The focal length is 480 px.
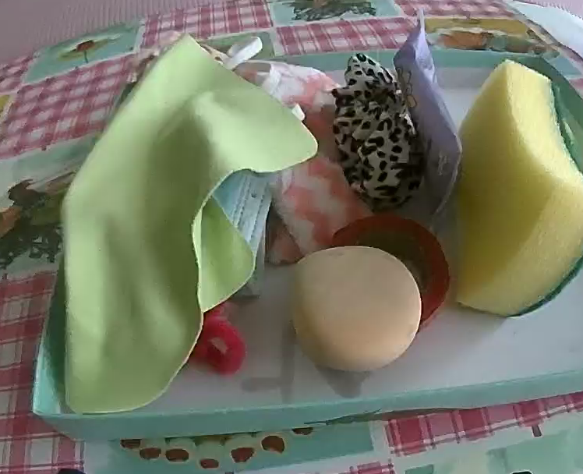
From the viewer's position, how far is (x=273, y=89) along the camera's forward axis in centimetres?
20.9

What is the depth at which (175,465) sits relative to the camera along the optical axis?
0.162 meters

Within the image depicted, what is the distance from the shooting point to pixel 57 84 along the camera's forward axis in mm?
381

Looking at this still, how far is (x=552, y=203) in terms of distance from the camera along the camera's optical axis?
0.135 metres

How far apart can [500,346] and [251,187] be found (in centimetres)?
12.3

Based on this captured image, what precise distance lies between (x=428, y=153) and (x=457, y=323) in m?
0.071

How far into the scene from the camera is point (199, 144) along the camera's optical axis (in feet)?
0.563

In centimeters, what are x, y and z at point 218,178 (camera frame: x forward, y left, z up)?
(15.3, 2.3, 1.9)

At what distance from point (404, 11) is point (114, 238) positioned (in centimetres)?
37.1

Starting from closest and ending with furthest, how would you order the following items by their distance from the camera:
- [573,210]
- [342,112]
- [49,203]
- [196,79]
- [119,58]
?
[573,210], [196,79], [342,112], [49,203], [119,58]

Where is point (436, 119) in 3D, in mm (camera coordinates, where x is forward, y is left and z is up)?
(181, -56, 48)

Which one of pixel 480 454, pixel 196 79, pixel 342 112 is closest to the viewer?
pixel 480 454

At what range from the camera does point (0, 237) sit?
0.844 ft

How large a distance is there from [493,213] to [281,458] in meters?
0.120

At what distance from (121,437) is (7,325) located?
10.1 centimetres

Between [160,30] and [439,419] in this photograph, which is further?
[160,30]

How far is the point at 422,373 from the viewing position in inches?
6.99

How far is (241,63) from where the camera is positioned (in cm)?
22.7

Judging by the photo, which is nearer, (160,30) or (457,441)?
(457,441)

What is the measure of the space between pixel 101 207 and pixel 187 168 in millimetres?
37

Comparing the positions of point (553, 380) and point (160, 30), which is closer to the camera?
point (553, 380)

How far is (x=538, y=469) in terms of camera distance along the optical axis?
5.83 inches

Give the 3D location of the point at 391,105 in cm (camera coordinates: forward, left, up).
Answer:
(24.5, -5.2, 7.1)
